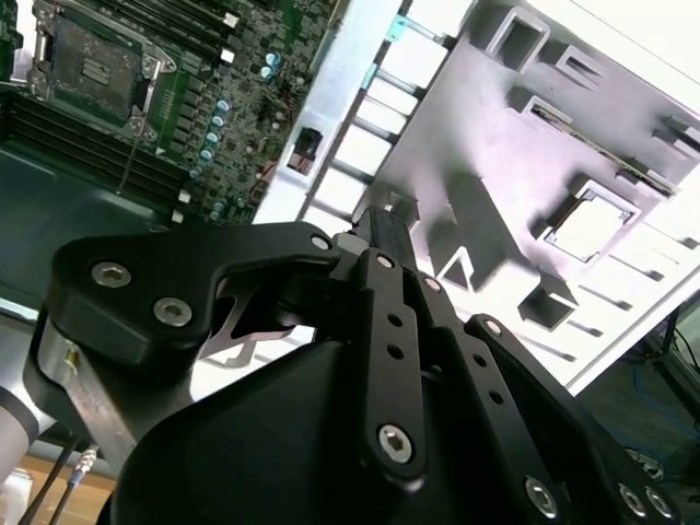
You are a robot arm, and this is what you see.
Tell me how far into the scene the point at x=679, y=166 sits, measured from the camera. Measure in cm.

The point at x=679, y=166 sits about 34.3 centimetres away.

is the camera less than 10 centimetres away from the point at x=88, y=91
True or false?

False.

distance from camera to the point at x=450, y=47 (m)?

Around 0.312 metres.

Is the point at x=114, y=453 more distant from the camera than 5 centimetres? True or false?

True.

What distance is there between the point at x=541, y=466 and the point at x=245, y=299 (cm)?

Close to 7.0 centimetres.

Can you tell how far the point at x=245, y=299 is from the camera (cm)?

Around 10.4 centimetres.

